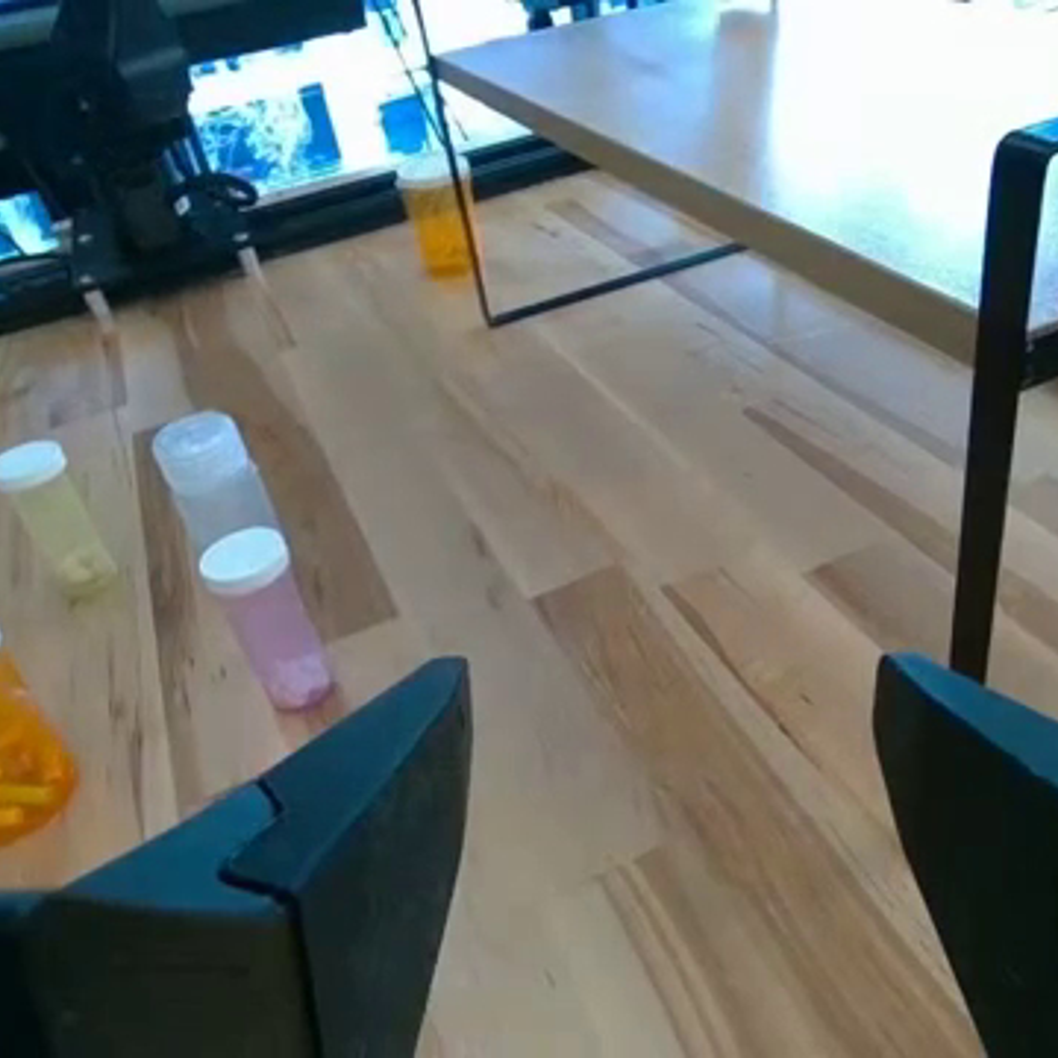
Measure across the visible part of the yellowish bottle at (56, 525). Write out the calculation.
Real size ≈ 6.5 cm
Endpoints: (18, 448), (90, 593)
Size in pixels = √((90 - 18)² + (593 - 448)²) = 162 px
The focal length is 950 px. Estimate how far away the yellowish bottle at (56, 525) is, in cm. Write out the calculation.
Depth = focal length · real size / size in pixels = 950 · 6.5 / 162 = 38.1 cm
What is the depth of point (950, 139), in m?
0.258
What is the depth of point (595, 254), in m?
0.628
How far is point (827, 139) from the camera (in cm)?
27.1
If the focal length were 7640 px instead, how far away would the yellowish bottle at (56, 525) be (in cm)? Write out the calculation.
Depth = focal length · real size / size in pixels = 7640 · 6.5 / 162 = 306.5 cm
